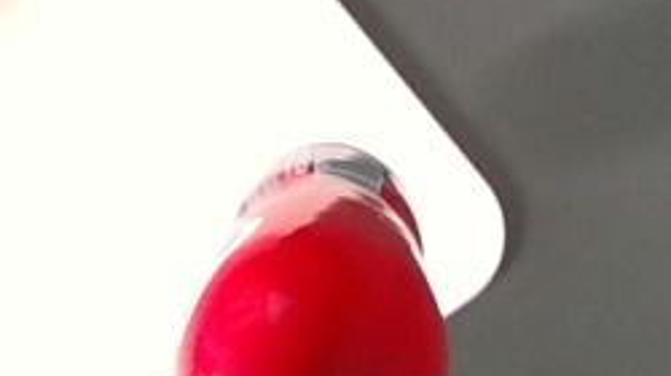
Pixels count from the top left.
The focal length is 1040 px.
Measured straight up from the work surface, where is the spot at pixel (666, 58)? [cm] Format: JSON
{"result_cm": 0.0}
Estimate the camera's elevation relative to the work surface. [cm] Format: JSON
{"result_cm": 41.0}
